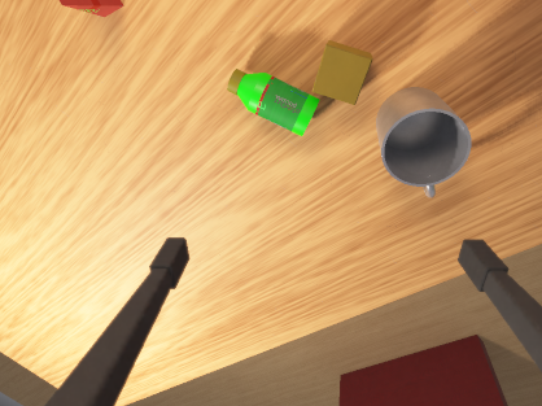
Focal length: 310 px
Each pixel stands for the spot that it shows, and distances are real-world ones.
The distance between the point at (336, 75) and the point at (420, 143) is 15.5 cm.
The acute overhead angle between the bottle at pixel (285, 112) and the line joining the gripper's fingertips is 24 degrees.
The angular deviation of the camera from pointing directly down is 35 degrees.
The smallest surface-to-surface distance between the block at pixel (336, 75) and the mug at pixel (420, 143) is 3.7 cm.
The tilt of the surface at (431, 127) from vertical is 90 degrees.
